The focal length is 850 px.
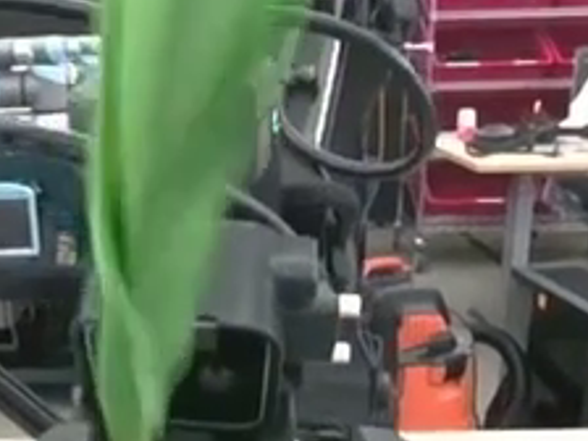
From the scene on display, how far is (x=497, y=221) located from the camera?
4356 millimetres

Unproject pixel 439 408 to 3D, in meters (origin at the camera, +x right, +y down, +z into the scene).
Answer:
(0.355, 0.474, 2.183)

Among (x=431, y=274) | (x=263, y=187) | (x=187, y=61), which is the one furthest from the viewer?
(x=431, y=274)

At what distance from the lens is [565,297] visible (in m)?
2.372

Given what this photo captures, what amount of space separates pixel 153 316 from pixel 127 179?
20 millimetres

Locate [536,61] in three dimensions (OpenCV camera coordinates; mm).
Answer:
(1081, -713, 4240)

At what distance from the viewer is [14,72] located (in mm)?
2582

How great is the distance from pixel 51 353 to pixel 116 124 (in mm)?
2748

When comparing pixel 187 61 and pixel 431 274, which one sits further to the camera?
pixel 431 274

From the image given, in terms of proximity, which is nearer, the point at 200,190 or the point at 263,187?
the point at 200,190

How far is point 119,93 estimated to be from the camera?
0.105 metres

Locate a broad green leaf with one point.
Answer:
[182, 148]

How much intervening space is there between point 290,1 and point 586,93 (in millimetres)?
3697

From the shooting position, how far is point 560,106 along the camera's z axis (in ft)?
13.150

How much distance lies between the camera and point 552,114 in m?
3.956

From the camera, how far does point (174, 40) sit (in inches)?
4.14

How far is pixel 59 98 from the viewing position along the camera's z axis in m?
2.657
